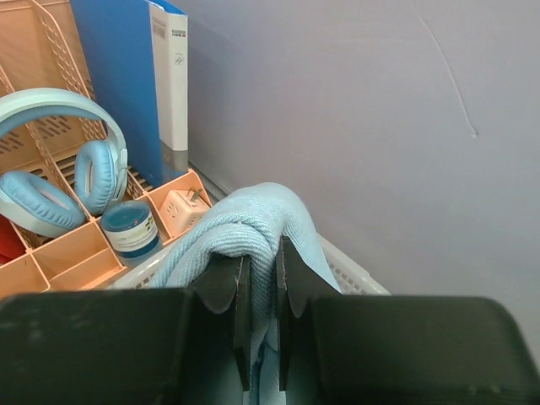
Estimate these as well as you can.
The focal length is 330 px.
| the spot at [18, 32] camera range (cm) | 46.4 |
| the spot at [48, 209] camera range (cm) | 42.1 |
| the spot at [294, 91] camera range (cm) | 42.1 |
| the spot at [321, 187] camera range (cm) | 47.3 |
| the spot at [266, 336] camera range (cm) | 11.2 |
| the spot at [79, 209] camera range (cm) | 46.8 |
